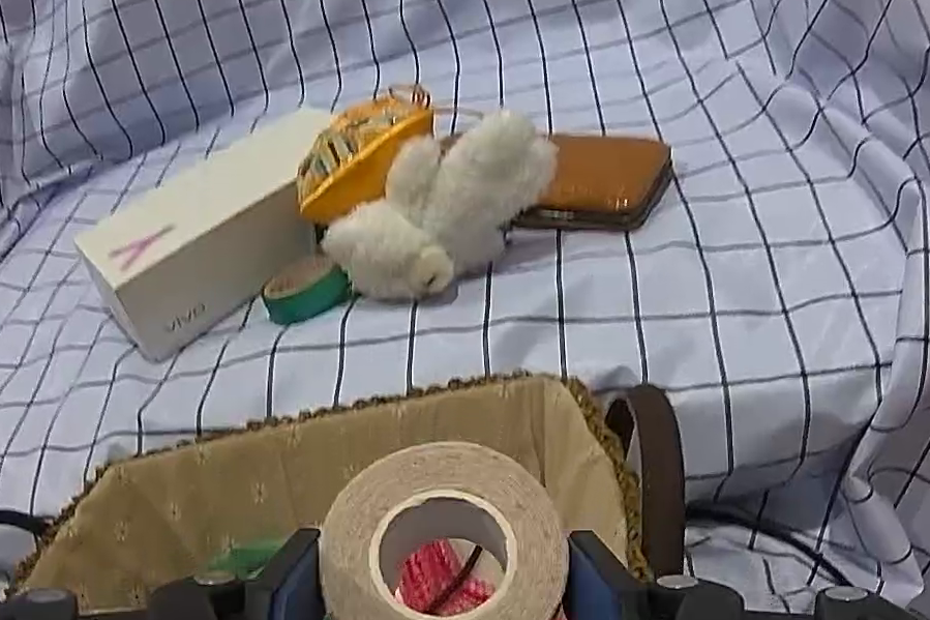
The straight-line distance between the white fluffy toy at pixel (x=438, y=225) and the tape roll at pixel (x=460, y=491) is 22.9 centimeters.
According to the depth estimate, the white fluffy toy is 34.6 centimeters from the camera.
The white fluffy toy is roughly 6.8 centimeters across.
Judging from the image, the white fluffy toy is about 11.0 centimeters long.
